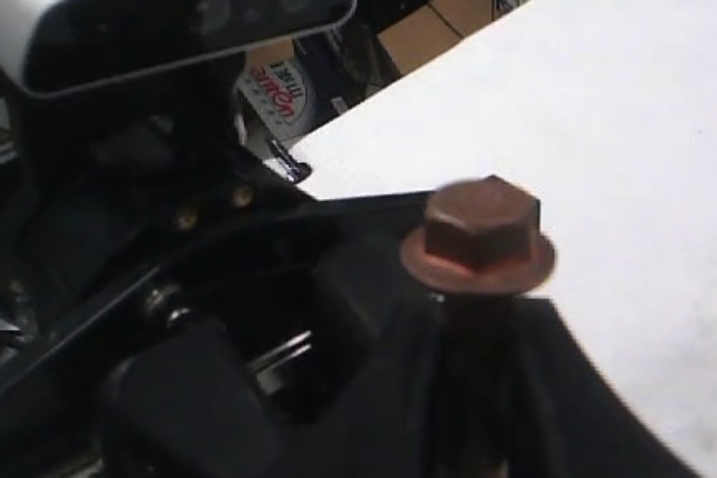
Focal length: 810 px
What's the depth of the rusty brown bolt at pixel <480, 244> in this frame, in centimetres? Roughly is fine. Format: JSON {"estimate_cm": 10}
